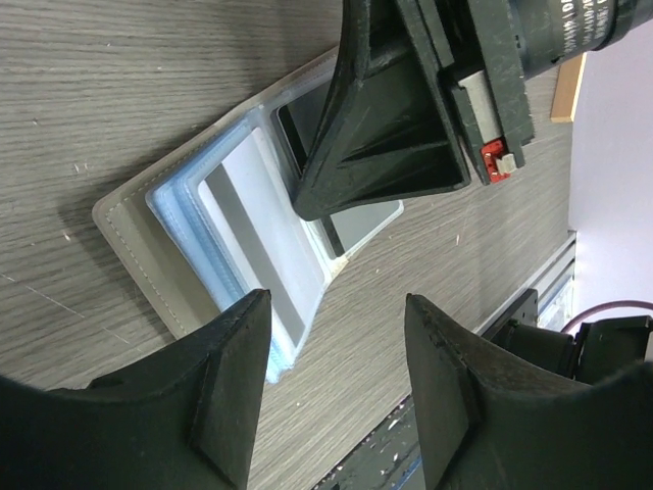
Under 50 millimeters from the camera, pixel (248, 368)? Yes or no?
no
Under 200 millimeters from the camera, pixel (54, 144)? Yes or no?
yes
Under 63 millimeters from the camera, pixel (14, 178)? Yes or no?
no
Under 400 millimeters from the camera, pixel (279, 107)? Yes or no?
yes
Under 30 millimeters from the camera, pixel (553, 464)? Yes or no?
no
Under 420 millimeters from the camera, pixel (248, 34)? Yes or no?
yes
